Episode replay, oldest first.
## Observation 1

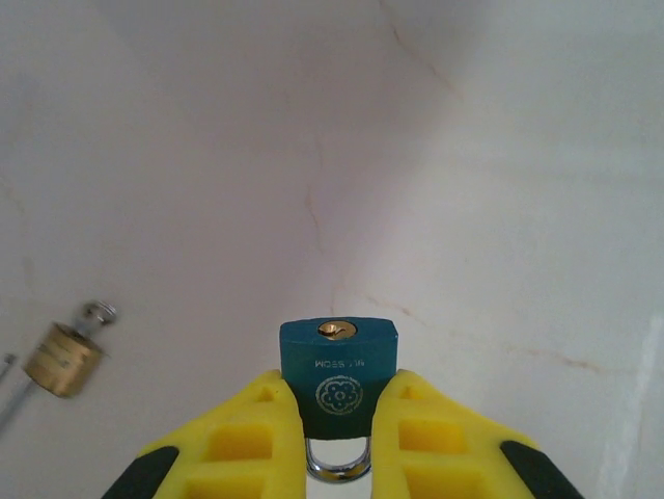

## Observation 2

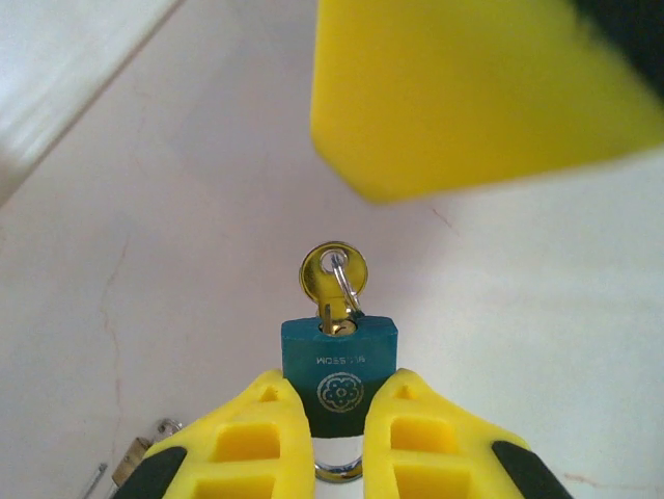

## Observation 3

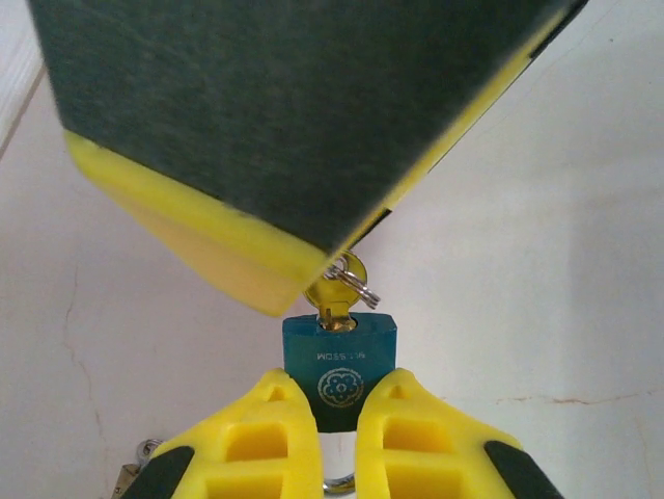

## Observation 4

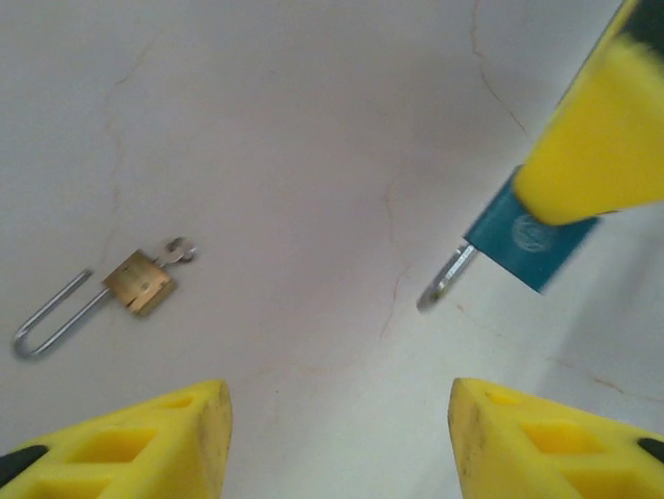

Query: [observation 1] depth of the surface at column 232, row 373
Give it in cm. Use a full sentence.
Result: The distance from the camera to the surface at column 232, row 373 comes out to 19.3cm.
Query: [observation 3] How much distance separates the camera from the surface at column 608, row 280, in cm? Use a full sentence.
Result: The z-distance from the camera to the surface at column 608, row 280 is 18.7cm.
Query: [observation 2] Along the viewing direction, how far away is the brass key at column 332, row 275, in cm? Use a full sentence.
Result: The distance between the lens and the brass key at column 332, row 275 is 8.9cm.
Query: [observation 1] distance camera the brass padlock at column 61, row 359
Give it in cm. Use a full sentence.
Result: The scene depth at the brass padlock at column 61, row 359 is 19.5cm.
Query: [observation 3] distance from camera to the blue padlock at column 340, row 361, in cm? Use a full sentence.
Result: The z-distance from the camera to the blue padlock at column 340, row 361 is 8.4cm.
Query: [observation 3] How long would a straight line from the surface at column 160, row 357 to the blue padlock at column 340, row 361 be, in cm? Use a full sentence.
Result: The surface at column 160, row 357 and the blue padlock at column 340, row 361 are 23.1cm apart.
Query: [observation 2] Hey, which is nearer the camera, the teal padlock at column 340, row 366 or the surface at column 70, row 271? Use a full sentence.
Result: Comparing the teal padlock at column 340, row 366 and the surface at column 70, row 271, the smaller distance from the camera belongs to the teal padlock at column 340, row 366.
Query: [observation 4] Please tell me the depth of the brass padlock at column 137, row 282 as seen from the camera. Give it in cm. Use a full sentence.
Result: The camera is separated from the brass padlock at column 137, row 282 by 21.2cm.
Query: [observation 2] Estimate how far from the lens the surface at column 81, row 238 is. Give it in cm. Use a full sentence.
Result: The surface at column 81, row 238 has a depth from the camera of 38.9cm.
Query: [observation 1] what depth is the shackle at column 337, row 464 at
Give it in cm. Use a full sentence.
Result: The scene depth at the shackle at column 337, row 464 is 9.8cm.
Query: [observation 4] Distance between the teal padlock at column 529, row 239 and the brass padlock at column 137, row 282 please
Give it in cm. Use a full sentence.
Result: The distance of the teal padlock at column 529, row 239 from the brass padlock at column 137, row 282 is about 18.8cm.
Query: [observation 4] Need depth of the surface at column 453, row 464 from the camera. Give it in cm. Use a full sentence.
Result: Relative to the camera, the surface at column 453, row 464 sits at a depth of 18.3cm.
